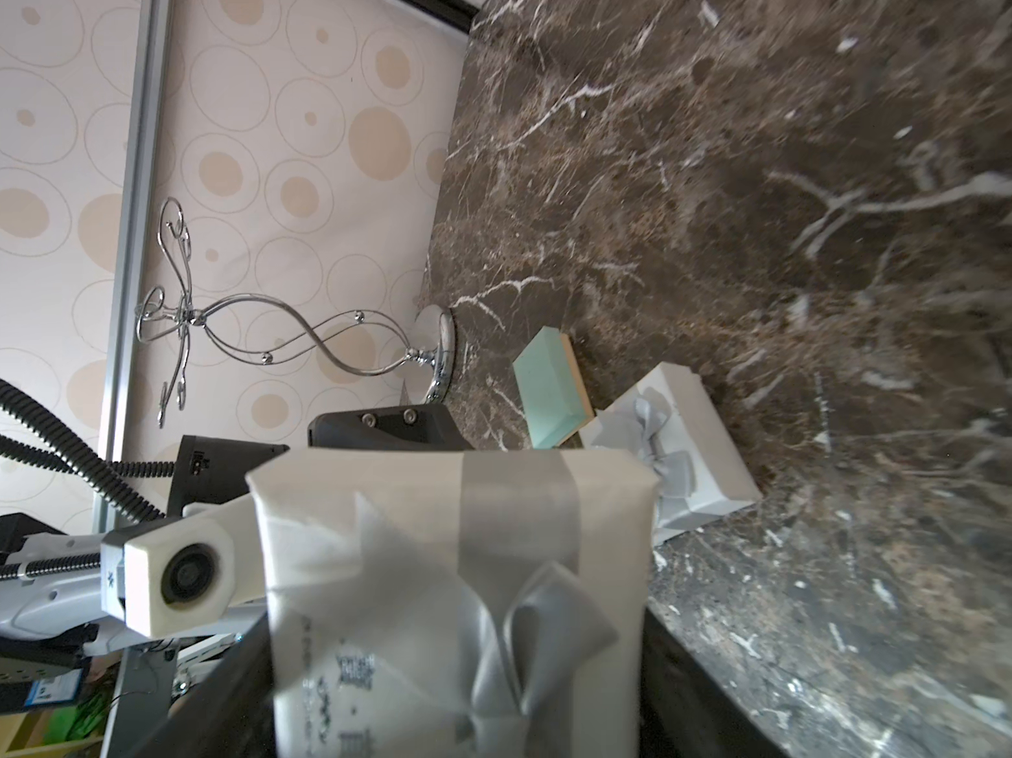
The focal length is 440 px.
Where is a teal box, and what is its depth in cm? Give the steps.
Position in the image: (549, 379)
Edges: (521, 396), (580, 377)
Apparent span = sqrt((580 - 521)^2 + (396 - 377)^2) = 62 px
Real span ≈ 5.2 cm
Distance from the camera = focal length * real span / apparent span = 440 * 5.2 / 62 = 36.9 cm
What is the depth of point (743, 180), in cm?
25.0
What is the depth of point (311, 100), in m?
0.675
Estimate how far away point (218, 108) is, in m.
0.631
